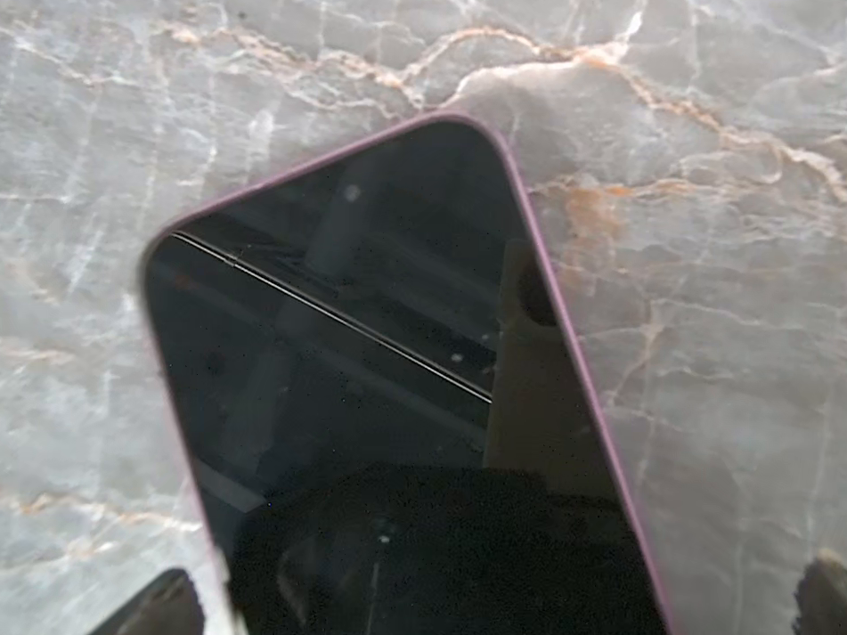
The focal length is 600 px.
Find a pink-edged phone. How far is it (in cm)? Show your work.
Location: (406, 473)
Edge pixels: (228, 576), (612, 452)
Span in pixels = √((612 − 228)² + (576 − 452)²) = 404 px
True span ≈ 7.1 cm
Distance = focal length × true span ÷ span in pixels = 600 × 7.1 ÷ 404 = 10.5 cm
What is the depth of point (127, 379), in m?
0.12
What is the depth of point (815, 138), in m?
0.11
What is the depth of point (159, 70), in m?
0.12
